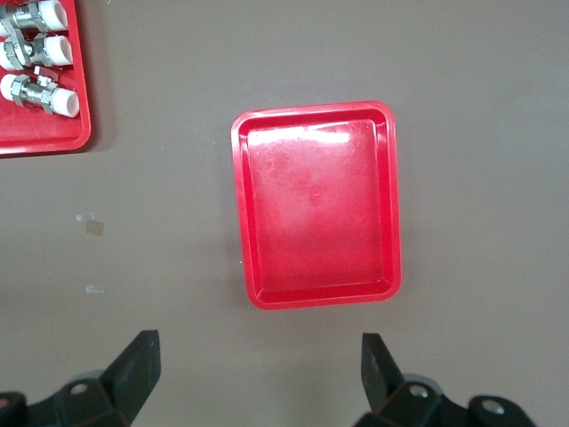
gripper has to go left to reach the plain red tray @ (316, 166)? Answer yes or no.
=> No.
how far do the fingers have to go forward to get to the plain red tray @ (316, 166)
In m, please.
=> Roughly 0.433 meters.
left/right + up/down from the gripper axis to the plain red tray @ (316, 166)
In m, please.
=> Right by 0.066 meters, up by 0.092 meters.
